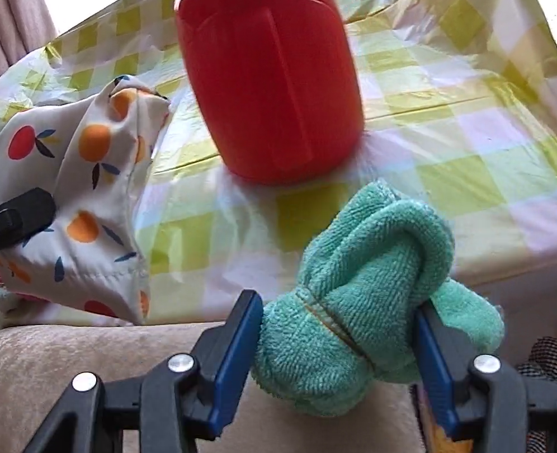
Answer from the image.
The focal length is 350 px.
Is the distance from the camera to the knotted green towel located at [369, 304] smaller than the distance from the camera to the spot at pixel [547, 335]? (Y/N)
Y.
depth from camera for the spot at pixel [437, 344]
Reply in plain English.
The spot at pixel [437, 344] lies at roughly 3.2 in from the camera.
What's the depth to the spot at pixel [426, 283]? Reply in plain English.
The spot at pixel [426, 283] has a depth from the camera of 3.9 in.
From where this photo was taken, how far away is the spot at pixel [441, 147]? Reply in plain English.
The camera sees the spot at pixel [441, 147] at a depth of 10.1 in.
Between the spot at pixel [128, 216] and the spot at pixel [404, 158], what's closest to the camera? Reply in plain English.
For the spot at pixel [128, 216] versus the spot at pixel [404, 158], closer to the camera is the spot at pixel [128, 216].
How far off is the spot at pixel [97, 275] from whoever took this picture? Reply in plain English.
From where the picture was taken, the spot at pixel [97, 275] is about 5.0 in away.
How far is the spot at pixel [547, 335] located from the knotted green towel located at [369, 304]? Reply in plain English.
The knotted green towel located at [369, 304] lies at a distance from the spot at pixel [547, 335] of about 11.0 in.
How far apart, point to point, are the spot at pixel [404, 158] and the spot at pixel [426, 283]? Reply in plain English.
In the real scene, the spot at pixel [404, 158] and the spot at pixel [426, 283] are separated by 7.3 in, point to point.
